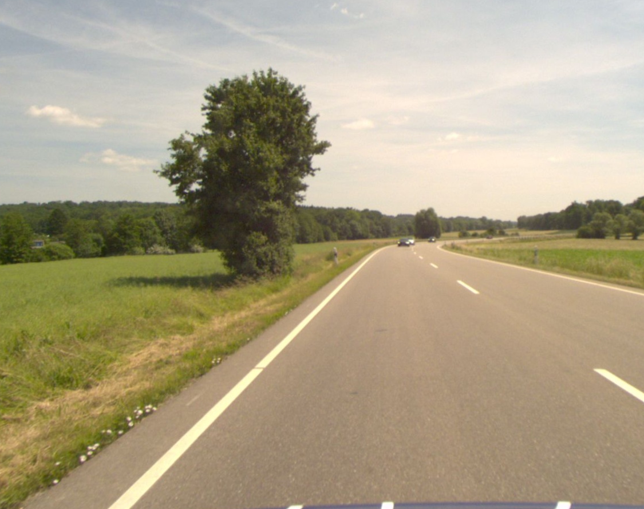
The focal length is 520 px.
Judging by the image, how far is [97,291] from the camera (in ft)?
65.9

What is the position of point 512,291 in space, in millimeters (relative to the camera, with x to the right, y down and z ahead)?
(5566, 1070, 14490)

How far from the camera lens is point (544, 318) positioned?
32.0 feet

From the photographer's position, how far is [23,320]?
13.6 meters

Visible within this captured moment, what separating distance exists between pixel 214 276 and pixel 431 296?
17.0 metres

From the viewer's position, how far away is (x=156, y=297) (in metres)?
16.9

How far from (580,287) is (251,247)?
13.4 metres

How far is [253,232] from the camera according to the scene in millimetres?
23769

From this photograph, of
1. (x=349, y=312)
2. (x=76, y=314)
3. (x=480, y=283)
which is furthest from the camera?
(x=480, y=283)

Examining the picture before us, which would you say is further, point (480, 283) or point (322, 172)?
point (322, 172)

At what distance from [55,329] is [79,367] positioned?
15.8ft

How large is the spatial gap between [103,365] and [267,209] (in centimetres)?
1540

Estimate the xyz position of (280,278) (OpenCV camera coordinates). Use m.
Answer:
(-1.64, 1.02, 22.87)

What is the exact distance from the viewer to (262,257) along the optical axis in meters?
22.8

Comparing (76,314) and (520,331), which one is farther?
(76,314)

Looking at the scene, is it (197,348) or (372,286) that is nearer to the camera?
(197,348)

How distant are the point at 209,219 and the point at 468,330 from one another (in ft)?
51.5

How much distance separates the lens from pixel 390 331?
9.13m

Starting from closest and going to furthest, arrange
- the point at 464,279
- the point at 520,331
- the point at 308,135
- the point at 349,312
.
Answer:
the point at 520,331 → the point at 349,312 → the point at 464,279 → the point at 308,135

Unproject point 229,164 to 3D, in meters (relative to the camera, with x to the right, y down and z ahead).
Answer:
(-3.63, -3.73, 21.94)

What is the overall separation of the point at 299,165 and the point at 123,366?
20254 millimetres

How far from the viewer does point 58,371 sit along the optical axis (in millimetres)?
7843

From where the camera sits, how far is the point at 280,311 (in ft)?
39.1
